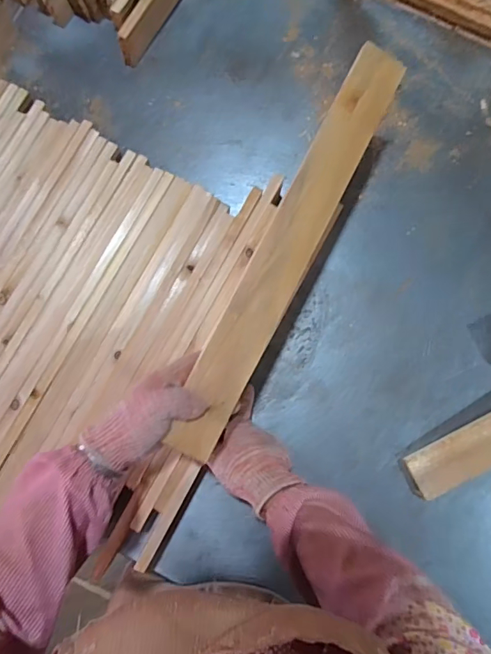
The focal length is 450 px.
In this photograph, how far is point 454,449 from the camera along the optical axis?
1.973ft

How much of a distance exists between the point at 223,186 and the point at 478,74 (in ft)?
1.41

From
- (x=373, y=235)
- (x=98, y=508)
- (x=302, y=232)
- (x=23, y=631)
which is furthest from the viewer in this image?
(x=373, y=235)

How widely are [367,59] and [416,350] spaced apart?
37.7cm

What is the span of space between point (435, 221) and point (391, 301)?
0.14 m

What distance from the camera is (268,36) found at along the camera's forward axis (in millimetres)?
697

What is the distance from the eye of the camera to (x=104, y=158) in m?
0.61

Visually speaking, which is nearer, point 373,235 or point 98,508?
point 98,508

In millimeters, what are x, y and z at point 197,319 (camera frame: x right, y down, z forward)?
(-63, -10, 594)

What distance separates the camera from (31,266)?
23.41 inches

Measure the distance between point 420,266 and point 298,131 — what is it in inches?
10.79

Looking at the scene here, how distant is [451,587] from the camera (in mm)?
608

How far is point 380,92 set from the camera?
528 mm

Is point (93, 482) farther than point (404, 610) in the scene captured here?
Yes

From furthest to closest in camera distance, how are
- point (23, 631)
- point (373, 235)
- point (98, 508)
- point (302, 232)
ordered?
point (373, 235)
point (302, 232)
point (98, 508)
point (23, 631)

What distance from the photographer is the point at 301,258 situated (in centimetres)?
51.4

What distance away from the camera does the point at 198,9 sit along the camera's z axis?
696 mm

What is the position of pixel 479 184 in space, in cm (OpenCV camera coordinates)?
(34.9, -21.2, 67.2)

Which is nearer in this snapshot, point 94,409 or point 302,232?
point 302,232

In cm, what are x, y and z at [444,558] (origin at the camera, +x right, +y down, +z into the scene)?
(27.0, 31.4, 61.2)

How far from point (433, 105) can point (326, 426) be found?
1.672 feet

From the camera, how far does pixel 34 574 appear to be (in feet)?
1.25

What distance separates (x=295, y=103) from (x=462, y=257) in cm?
34.0
